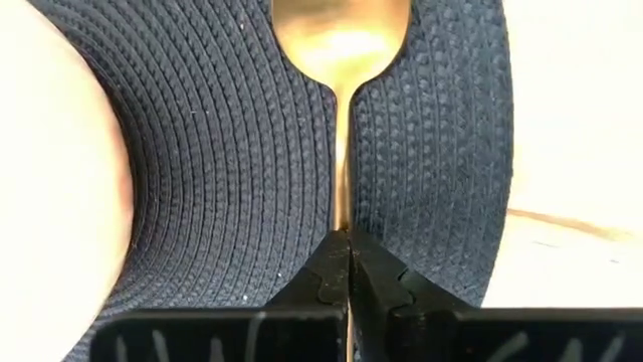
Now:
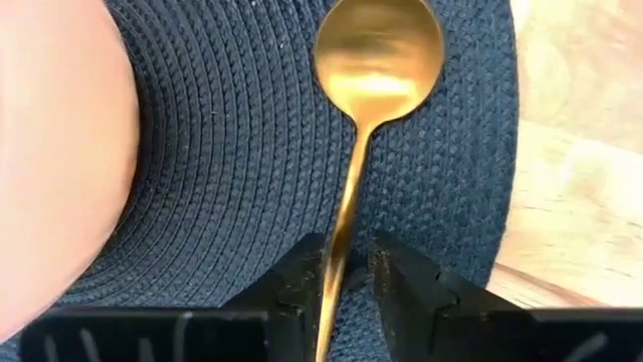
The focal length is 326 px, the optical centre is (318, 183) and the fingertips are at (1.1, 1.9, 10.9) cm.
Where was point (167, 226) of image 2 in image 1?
[179, 231]
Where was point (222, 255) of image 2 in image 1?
[235, 250]
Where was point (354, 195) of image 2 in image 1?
[347, 169]
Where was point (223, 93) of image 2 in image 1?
[197, 90]
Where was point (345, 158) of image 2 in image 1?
[331, 131]
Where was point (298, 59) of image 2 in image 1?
[262, 37]
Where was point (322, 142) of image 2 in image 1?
[304, 119]
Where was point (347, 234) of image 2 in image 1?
[348, 210]
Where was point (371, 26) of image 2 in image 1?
out of view
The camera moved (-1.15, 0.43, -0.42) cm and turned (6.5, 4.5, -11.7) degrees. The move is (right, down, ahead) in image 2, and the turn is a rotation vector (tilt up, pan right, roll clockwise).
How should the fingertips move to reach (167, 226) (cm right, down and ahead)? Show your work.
In image 1: (179, 231)
Lens distortion: small
With the camera's turn undone = (179, 231) rotated by (-6.5, -4.5, 11.7) degrees = (133, 238)
Parallax in x = 133 - 167 = -34 px
Pixels from centre = 133 - 318 = -185 px
Depth = (focal length * move right - pixels from centre * move ahead) / parallax = (326 * (-1.15) - (-185) * (-0.42)) / (-34) = (-374.9 - 77.7) / (-34) = -452.6 / (-34) = 13.3 cm
Right of the camera = (x - centre x) * depth / focal length = (167 - 318) * 13.3 / 326 = -6.2 cm
Down from the camera = (y - centre y) * depth / focal length = (226 - 183) * 13.3 / 326 = 1.8 cm
Offset = (right, down, depth) - fingertips = (-6.2, 1.8, 13.3) - (1.1, 1.9, 10.9) = (-7.3, -0.1, 2.4) cm
Between the fingers? no
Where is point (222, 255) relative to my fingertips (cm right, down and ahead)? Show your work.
In image 1: (235, 250)
Lens distortion: small
With the camera's turn undone = (235, 250) rotated by (-6.5, -4.5, 11.7) degrees = (188, 269)
Parallax in x = 188 - 222 = -34 px
Pixels from centre = 188 - 318 = -130 px
Depth = (focal length * move right - pixels from centre * move ahead) / parallax = (326 * (-1.15) - (-130) * (-0.42)) / (-34) = (-374.9 - 54.6) / (-34) = -429.5 / (-34) = 12.6 cm
Right of the camera = (x - centre x) * depth / focal length = (222 - 318) * 12.6 / 326 = -3.7 cm
Down from the camera = (y - centre y) * depth / focal length = (255 - 183) * 12.6 / 326 = 2.8 cm
Offset = (right, down, depth) - fingertips = (-3.7, 2.8, 12.6) - (1.1, 1.9, 10.9) = (-4.8, 0.9, 1.7) cm
Between the fingers? maybe
